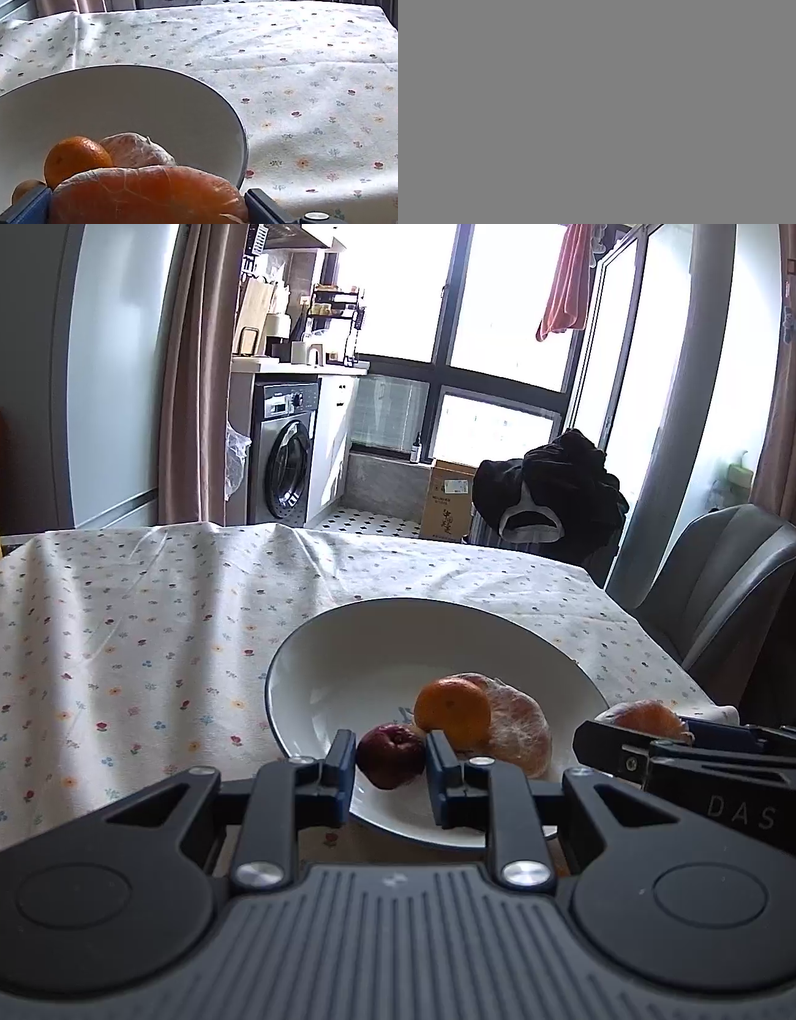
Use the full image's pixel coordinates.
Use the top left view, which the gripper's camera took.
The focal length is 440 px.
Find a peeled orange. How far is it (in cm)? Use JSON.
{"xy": [149, 219], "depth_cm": 12.3}
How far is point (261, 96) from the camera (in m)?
0.35
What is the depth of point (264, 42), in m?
0.43
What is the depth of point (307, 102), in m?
0.33
